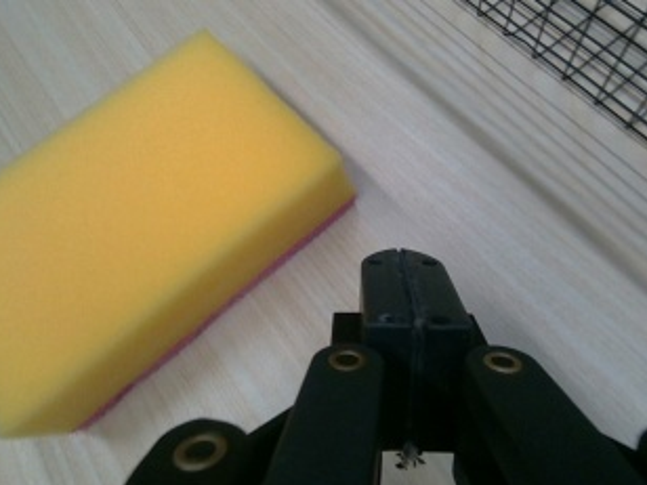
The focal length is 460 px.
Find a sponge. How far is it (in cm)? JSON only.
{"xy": [129, 225], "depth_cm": 12.4}
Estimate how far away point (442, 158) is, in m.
0.154
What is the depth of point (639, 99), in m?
0.152
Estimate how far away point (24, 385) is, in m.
0.111
